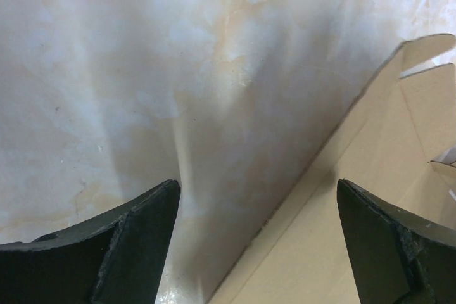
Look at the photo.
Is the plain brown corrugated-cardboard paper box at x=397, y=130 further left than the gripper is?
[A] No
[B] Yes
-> [A]
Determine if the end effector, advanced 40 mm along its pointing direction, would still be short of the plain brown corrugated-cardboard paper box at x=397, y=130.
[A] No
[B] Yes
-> [B]
